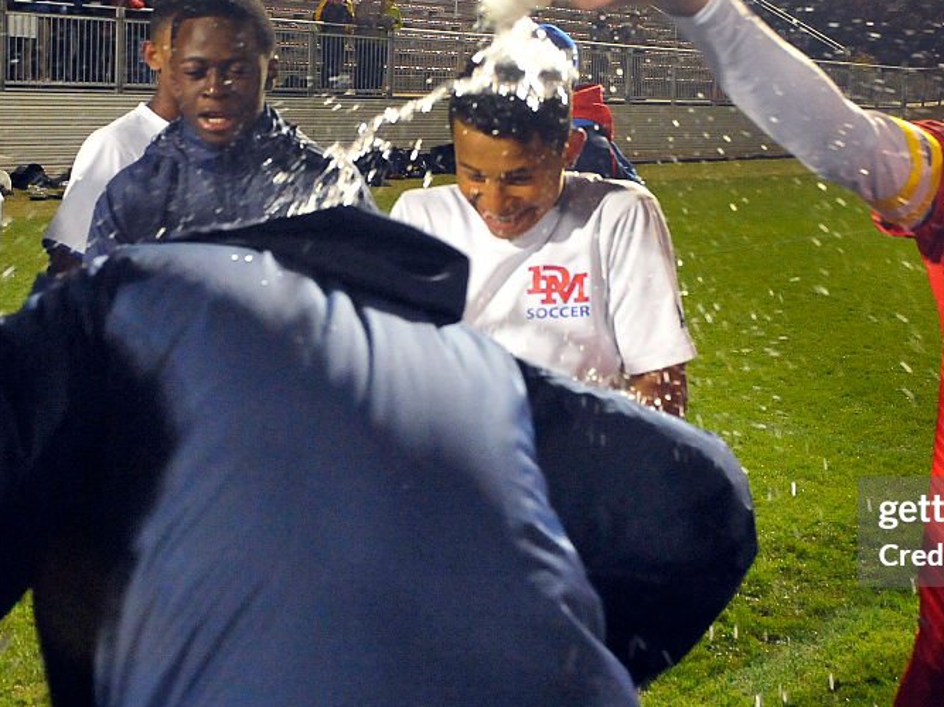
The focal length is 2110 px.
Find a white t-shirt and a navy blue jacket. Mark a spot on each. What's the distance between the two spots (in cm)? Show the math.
White t-shirt: pixel (571, 279), depth ~ 322.8 cm
Navy blue jacket: pixel (218, 184), depth ~ 318.7 cm
Difference in the image plane ~ 54.8 cm
Depth difference = 322.8 - 318.7 = 4.1 cm
Total distance = sqrt(difference in the image plane**2 + depth difference**2) = sqrt(54.8**2 + 4.1**2) = 55.0 cm
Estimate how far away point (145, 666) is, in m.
1.823
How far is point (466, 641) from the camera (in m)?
1.890
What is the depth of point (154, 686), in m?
1.820
